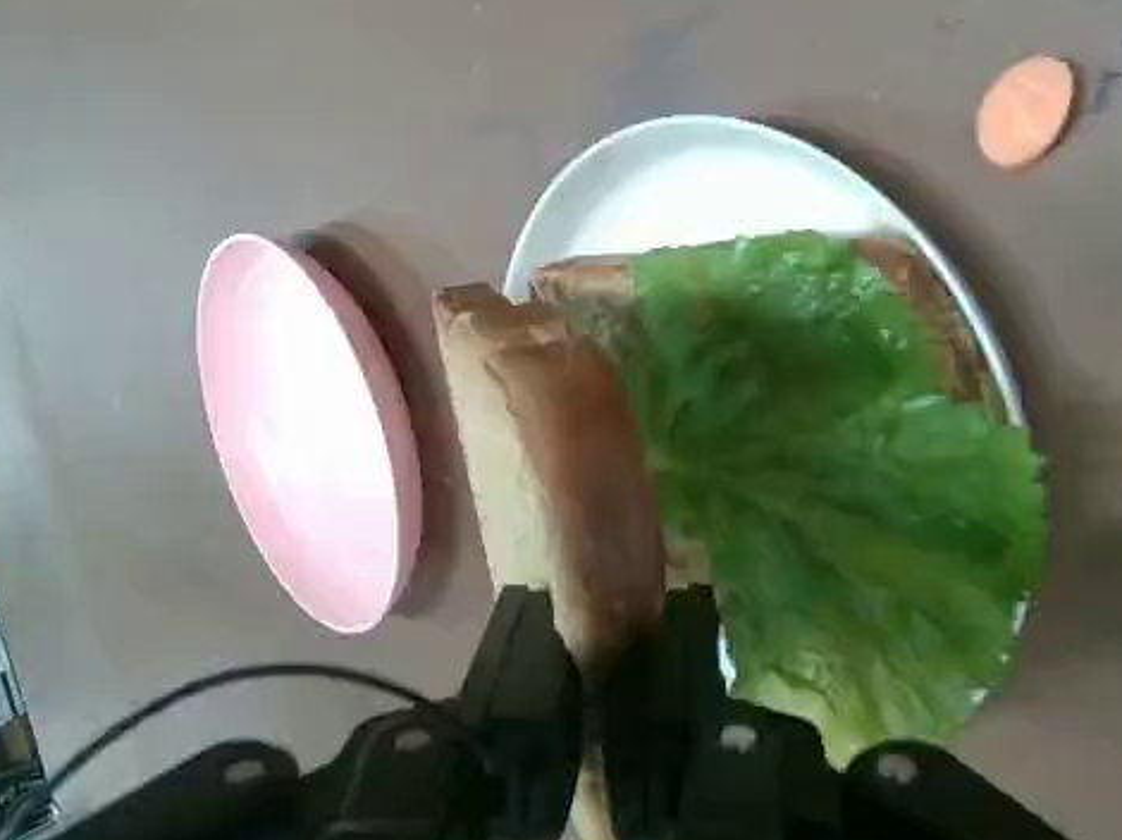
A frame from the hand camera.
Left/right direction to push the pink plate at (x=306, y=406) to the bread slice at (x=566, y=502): right.
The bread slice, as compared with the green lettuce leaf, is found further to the left in the image.
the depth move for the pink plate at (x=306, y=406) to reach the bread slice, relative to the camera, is closer
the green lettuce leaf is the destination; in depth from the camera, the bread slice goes farther
